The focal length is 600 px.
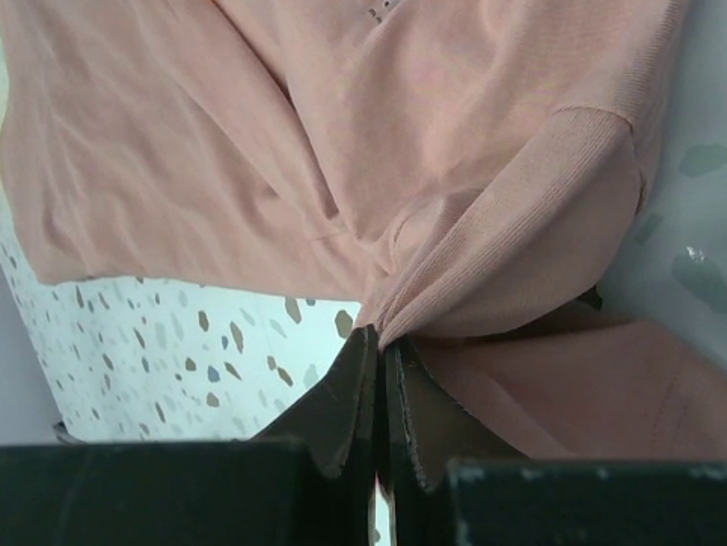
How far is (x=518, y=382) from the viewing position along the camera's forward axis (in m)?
0.156

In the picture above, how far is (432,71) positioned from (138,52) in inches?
7.87

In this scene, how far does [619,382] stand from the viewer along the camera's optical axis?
16.4 cm

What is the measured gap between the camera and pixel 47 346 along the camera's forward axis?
73.6cm

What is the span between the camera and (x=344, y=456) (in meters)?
0.071

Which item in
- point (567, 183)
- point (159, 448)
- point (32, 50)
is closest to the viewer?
point (159, 448)

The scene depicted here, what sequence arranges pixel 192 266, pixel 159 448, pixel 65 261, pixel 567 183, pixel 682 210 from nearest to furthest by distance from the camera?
pixel 159 448, pixel 567 183, pixel 682 210, pixel 192 266, pixel 65 261

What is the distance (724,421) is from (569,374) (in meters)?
0.045

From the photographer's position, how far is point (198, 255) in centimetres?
34.1

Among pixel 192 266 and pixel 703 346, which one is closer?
pixel 703 346

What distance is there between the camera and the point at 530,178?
0.450 ft

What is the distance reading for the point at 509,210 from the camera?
136mm

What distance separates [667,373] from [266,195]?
191mm

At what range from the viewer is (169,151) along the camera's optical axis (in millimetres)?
332

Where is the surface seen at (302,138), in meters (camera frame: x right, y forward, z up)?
(-0.025, 0.242, 0.055)

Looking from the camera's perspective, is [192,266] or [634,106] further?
[192,266]

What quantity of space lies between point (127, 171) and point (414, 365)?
1.005 feet

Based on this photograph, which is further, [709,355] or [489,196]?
[709,355]

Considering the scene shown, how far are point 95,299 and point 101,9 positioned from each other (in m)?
0.292

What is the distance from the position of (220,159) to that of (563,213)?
0.651ft

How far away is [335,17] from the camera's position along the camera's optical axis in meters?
0.194

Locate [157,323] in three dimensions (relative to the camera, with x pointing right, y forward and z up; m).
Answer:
(-0.154, 0.452, -0.038)

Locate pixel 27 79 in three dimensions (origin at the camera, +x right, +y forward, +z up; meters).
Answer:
(-0.234, 0.419, 0.135)
